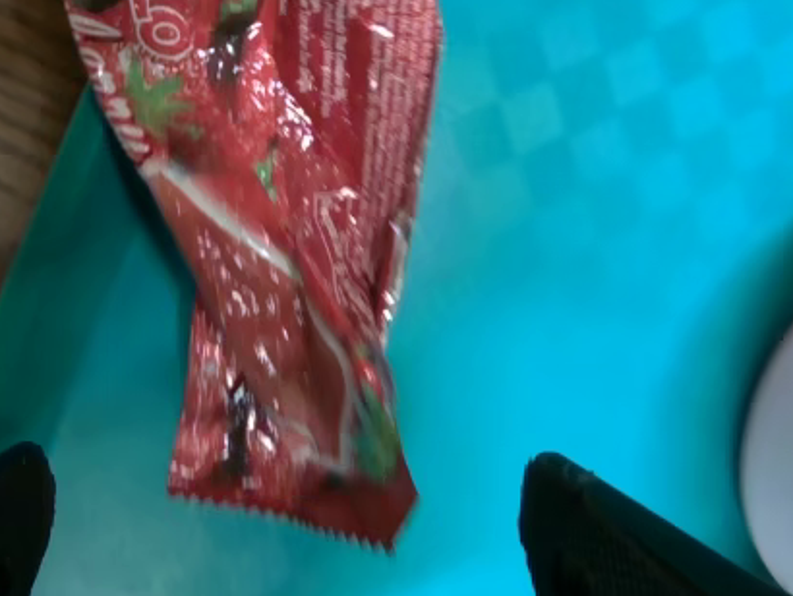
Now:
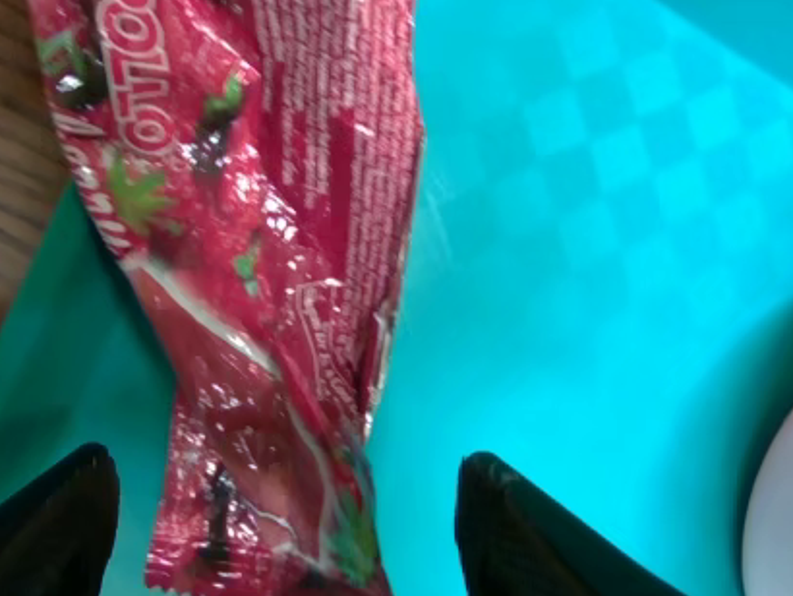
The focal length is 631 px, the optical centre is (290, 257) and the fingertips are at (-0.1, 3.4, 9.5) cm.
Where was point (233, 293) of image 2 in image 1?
[253, 197]
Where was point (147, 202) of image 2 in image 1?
[166, 106]
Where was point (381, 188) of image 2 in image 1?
[398, 94]
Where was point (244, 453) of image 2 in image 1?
[264, 360]
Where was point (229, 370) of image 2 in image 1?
[250, 275]
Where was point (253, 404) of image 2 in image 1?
[274, 309]
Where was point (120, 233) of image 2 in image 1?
[139, 137]
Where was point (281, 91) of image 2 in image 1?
out of view
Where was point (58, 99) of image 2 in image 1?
out of view
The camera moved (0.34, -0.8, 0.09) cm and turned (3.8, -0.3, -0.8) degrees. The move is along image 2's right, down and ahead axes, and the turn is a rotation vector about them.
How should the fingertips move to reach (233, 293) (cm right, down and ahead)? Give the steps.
Match in image 1: (253, 197)
Lens distortion: small
Corrected for the turn = (253, 197) rotated by (-3.8, 0.3, 0.8) degrees = (257, 239)
Shift in y = 239 - 293 = -54 px
Pixels from centre = 239 - 257 = -18 px
Depth = (focal length * move down - pixels from centre * move ahead) / shift = (631 * (-0.8) - (-18) * 0.09) / (-54) = (-504.8 - (-1.62)) / (-54) = -503.18 / (-54) = 9.3 cm
Right of the camera = (x - centre x) * depth / focal length = (233 - 290) * 9.3 / 631 = -0.8 cm
Down from the camera = (y - centre y) * depth / focal length = (293 - 257) * 9.3 / 631 = 0.5 cm
From the fingertips = (right, down, depth) - fingertips = (-0.8, 0.5, 9.3) - (-0.1, 3.4, 9.5) = (-0.7, -2.9, -0.2) cm
Between the fingers? no
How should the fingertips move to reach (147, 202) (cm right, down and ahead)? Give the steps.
Match in image 1: (166, 106)
Lens distortion: small
Corrected for the turn = (166, 106) rotated by (-3.8, 0.3, 0.8) degrees = (173, 148)
Shift in y = 148 - 202 = -54 px
Pixels from centre = 148 - 257 = -109 px
Depth = (focal length * move down - pixels from centre * move ahead) / shift = (631 * (-0.8) - (-109) * 0.09) / (-54) = (-504.8 - (-9.81)) / (-54) = -494.99 / (-54) = 9.2 cm
Right of the camera = (x - centre x) * depth / focal length = (147 - 290) * 9.2 / 631 = -2.1 cm
Down from the camera = (y - centre y) * depth / focal length = (202 - 257) * 9.2 / 631 = -0.8 cm
From the fingertips = (right, down, depth) - fingertips = (-2.1, -0.8, 9.2) - (-0.1, 3.4, 9.5) = (-2.0, -4.2, -0.3) cm
Between the fingers? no
